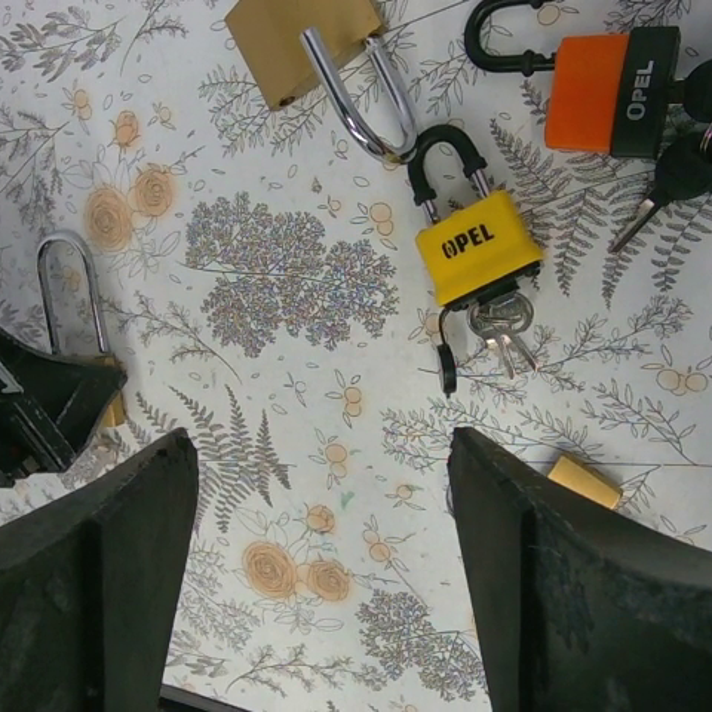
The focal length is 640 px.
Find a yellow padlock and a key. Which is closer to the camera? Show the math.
Yellow padlock: pixel (479, 251), depth ~ 26.9 cm
Key: pixel (689, 169), depth ~ 24.4 cm
Depths: 24.4 < 26.9
Closer: key
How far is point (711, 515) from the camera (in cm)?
27.9
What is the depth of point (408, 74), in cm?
29.2
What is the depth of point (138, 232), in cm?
38.4
